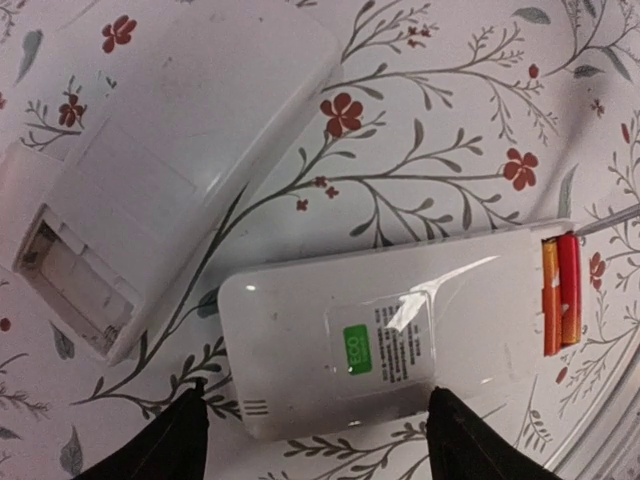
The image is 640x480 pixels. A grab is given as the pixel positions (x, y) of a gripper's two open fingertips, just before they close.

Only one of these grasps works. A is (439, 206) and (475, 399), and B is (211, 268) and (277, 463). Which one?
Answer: A

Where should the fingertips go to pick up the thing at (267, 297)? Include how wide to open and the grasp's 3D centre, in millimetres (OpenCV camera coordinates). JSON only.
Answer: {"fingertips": [[417, 206], [434, 417]], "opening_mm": 78, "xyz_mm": [38, 29, 109]}

